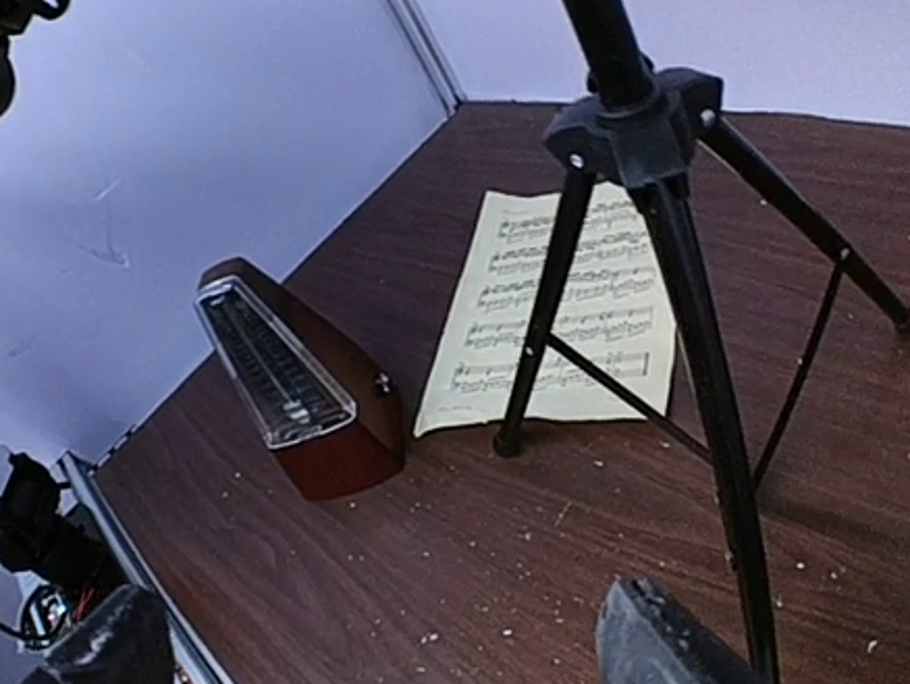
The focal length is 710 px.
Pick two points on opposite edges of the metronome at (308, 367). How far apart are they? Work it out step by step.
Actual size ≈ 9.9 cm
Edge pixels: (246, 401), (354, 343)
Apparent size = √((354 − 246)² + (401 − 343)²) = 123 px
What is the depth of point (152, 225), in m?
0.808
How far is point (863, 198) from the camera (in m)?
0.488
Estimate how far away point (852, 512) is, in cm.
32.5
